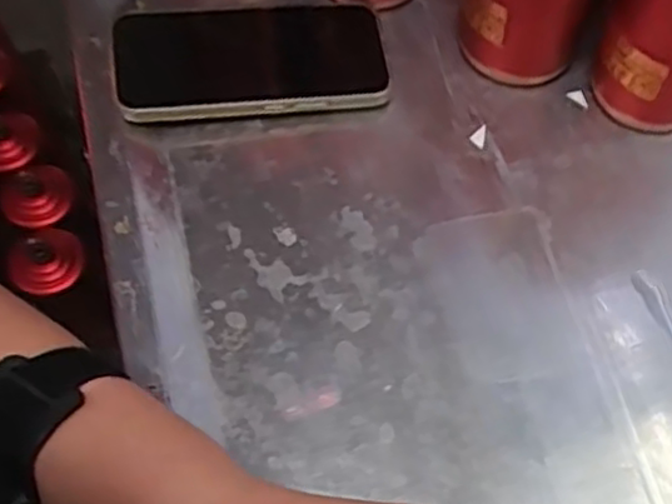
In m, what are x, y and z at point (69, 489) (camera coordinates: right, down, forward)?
(-0.093, 0.085, 0.278)

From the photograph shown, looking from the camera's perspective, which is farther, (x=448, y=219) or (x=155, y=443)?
(x=448, y=219)

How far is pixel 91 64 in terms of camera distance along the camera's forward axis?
0.487 m

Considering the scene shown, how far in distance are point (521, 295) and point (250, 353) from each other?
149 mm

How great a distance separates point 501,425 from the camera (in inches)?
14.87

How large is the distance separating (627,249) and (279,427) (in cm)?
22.4

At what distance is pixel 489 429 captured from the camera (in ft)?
1.237

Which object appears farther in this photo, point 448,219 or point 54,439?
point 448,219

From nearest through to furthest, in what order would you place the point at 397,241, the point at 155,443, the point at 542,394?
the point at 155,443 < the point at 542,394 < the point at 397,241

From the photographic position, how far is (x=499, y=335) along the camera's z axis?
407 mm

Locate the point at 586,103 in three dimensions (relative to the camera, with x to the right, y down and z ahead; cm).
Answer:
(15.7, -9.1, 48.6)

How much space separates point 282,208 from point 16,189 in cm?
56.1

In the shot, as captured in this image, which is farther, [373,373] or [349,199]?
[349,199]

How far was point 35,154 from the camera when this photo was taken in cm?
98.0

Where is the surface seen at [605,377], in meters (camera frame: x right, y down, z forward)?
(0.143, 0.066, 0.392)

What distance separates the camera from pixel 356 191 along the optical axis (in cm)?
45.4

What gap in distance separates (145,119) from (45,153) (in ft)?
1.844

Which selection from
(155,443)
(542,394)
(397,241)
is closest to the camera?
(155,443)

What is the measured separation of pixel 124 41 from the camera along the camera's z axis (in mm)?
510

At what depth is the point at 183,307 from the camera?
418 millimetres

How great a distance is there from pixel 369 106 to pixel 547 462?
23.7cm

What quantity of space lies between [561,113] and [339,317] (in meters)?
0.200

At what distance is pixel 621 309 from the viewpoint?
1.363ft
